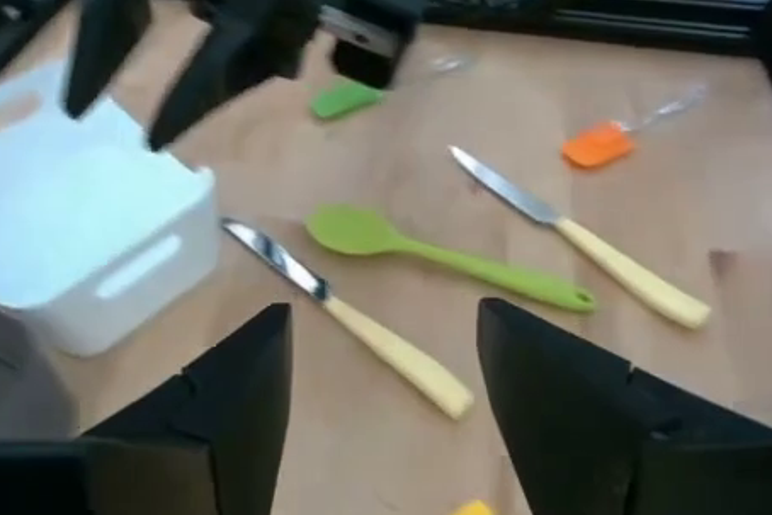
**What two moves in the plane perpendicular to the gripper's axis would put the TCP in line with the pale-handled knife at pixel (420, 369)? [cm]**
4.3 centimetres right; 13.6 centimetres down.

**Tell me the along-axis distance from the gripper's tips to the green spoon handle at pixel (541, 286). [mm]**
230 millimetres.

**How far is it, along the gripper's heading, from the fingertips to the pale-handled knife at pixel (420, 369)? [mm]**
179 millimetres.

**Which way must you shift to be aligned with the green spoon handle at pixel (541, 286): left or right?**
Right.

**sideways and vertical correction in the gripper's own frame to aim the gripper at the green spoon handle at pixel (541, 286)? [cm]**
12.9 centimetres right; 10.7 centimetres down.

